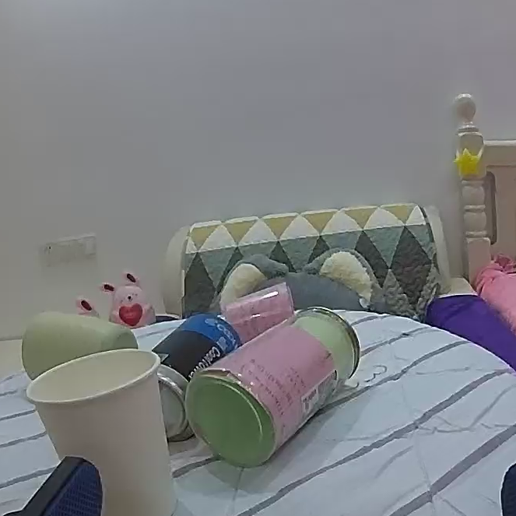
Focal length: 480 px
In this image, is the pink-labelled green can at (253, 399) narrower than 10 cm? Yes.
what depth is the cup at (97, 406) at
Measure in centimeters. 20.1 cm.
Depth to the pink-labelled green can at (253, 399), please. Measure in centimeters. 26.8 cm or so.
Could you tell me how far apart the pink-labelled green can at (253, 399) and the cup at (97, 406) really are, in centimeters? About 9.3 cm apart.
